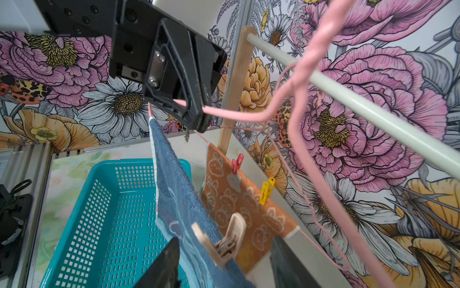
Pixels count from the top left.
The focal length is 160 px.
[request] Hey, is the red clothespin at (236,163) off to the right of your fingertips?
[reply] Yes.
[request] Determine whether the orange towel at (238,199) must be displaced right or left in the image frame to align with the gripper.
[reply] Left.
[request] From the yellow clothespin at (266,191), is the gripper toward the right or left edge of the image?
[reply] Left.
